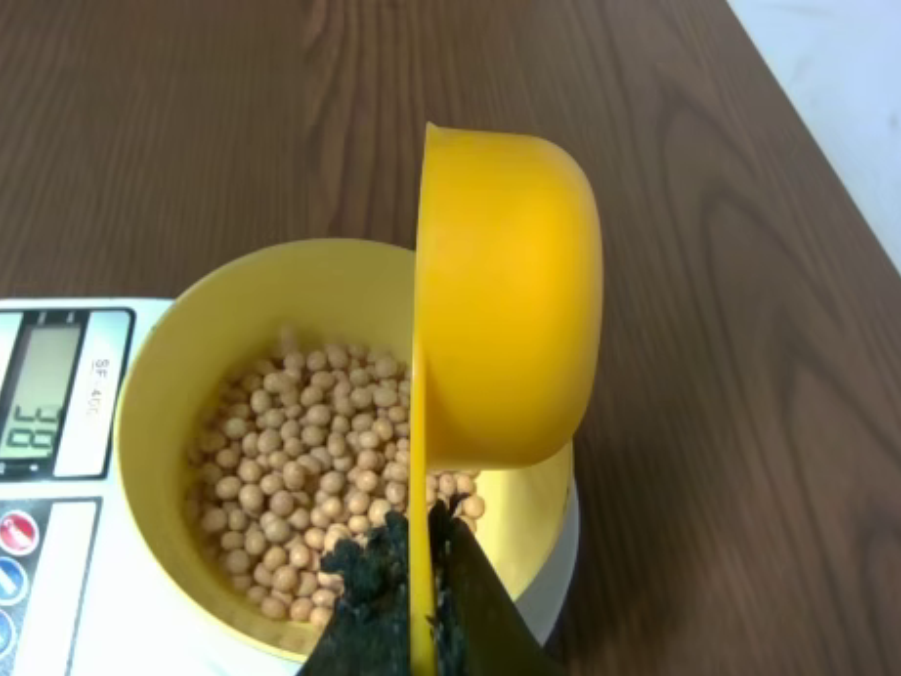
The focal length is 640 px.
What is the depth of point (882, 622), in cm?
25.6
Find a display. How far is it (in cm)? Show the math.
Pixel: (40, 393)
Edge pixels: (14, 386), (66, 399)
Size in pixels = sqrt((66 - 14)^2 + (399 - 386)^2) = 54 px
True size: about 1.9 cm
Depth = focal length * true size / size in pixels = 640 * 1.9 / 54 = 22.5 cm
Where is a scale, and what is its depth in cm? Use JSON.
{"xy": [26, 608], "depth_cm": 18.4}
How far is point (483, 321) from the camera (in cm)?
9.9
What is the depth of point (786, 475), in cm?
28.6
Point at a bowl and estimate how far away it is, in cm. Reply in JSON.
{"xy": [321, 286], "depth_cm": 20.4}
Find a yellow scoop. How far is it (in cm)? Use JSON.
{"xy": [509, 237], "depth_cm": 10.1}
